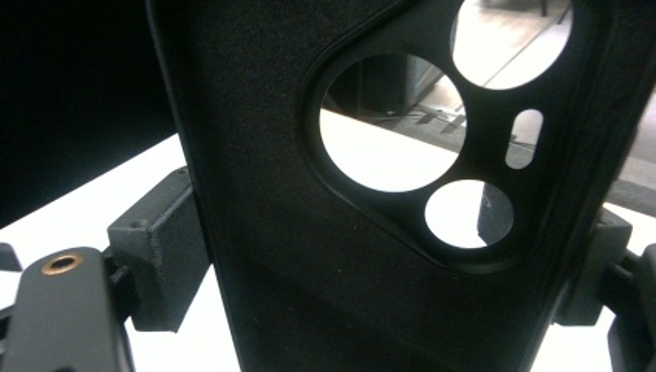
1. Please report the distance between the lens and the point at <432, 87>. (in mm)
The distance between the lens and the point at <432, 87> is 1886 mm.
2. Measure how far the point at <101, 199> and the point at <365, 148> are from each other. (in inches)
Measured in 3D, the distance from the point at <101, 199> to the point at <365, 148> is 15 in.
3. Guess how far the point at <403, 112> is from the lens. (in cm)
The point at <403, 112> lies at roughly 165 cm from the camera.
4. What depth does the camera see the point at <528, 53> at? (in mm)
From where the picture was taken, the point at <528, 53> is about 2122 mm away.
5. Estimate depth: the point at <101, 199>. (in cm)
Relative to the camera, the point at <101, 199> sits at a depth of 45 cm.
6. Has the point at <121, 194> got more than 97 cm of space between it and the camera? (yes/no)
no
